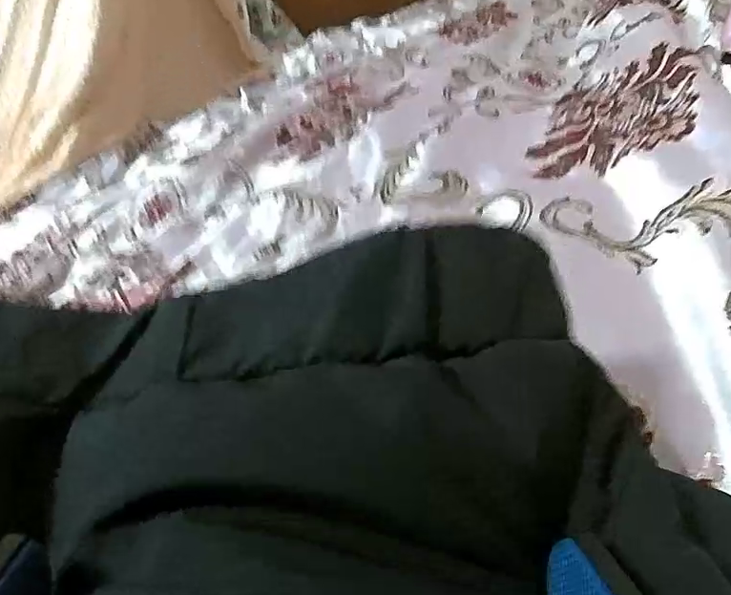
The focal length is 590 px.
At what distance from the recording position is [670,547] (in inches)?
4.04

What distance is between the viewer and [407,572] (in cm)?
10.5

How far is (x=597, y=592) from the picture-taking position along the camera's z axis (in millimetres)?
84

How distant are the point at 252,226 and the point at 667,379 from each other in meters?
0.30

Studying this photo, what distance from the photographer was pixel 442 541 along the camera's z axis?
109 mm

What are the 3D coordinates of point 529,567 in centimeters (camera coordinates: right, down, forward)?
(3.5, 5.4, 10.8)

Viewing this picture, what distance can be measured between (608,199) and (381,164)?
0.19 meters

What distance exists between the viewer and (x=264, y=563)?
10.2 cm

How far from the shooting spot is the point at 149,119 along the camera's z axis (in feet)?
3.53

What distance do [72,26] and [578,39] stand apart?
3.000ft

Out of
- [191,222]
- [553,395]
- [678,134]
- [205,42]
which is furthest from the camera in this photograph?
[205,42]

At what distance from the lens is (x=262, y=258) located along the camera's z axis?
0.37 meters

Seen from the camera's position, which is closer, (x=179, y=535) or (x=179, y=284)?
(x=179, y=535)

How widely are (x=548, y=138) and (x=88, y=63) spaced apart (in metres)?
0.90

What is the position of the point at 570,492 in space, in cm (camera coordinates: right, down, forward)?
(4.6, 4.1, 11.8)

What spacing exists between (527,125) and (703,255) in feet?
0.78

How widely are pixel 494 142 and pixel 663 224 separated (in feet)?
0.61

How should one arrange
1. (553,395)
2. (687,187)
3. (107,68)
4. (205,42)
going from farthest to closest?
(205,42)
(107,68)
(687,187)
(553,395)

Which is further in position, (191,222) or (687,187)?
(191,222)

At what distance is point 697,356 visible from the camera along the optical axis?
0.583 ft

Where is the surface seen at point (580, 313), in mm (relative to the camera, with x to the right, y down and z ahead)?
(85, 5, 223)

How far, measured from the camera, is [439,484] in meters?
0.11

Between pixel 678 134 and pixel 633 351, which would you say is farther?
pixel 678 134
